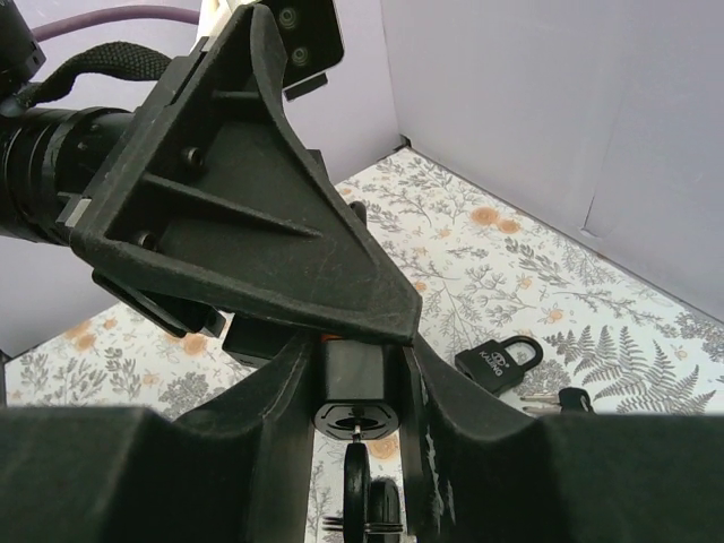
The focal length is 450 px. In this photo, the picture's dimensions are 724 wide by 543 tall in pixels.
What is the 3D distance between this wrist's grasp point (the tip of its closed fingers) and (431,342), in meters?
0.375

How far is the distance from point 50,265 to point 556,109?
2.312 ft

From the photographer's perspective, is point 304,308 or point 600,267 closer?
point 304,308

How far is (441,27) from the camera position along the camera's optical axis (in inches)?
24.21

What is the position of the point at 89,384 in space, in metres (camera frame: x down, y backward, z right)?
(0.136, -0.556, -0.344)

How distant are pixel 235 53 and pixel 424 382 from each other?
120 mm

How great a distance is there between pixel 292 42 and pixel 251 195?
107 millimetres

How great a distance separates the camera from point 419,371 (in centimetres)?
10.1

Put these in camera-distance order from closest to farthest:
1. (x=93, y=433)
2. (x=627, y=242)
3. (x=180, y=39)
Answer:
(x=93, y=433)
(x=627, y=242)
(x=180, y=39)

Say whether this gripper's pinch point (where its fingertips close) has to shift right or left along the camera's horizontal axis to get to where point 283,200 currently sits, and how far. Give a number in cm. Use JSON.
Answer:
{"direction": "left", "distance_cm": 2.1}

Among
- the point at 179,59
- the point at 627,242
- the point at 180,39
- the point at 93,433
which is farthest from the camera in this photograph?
the point at 180,39

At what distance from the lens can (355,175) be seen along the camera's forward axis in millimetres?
772

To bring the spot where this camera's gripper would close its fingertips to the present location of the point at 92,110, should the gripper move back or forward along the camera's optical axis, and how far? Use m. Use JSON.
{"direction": "forward", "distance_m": 0.019}

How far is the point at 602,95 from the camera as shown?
1.540 ft

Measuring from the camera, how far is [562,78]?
499 millimetres

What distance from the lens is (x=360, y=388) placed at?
10.5 centimetres

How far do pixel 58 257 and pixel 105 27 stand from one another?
0.315 meters

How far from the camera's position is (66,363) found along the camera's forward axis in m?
0.588

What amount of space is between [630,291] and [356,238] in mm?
505

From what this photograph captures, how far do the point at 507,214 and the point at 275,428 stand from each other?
0.619 meters

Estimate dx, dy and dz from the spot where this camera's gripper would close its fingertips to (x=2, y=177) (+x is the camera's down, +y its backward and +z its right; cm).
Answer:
(-5.5, -1.1, -13.0)

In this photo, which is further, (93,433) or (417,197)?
(417,197)

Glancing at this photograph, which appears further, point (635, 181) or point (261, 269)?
point (635, 181)

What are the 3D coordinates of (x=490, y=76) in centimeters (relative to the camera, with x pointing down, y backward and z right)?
(-26.6, -58.7, 17.0)

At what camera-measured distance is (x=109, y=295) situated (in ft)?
2.270

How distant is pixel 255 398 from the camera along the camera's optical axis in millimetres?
85

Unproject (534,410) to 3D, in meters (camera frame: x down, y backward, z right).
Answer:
(0.131, -0.433, 0.169)
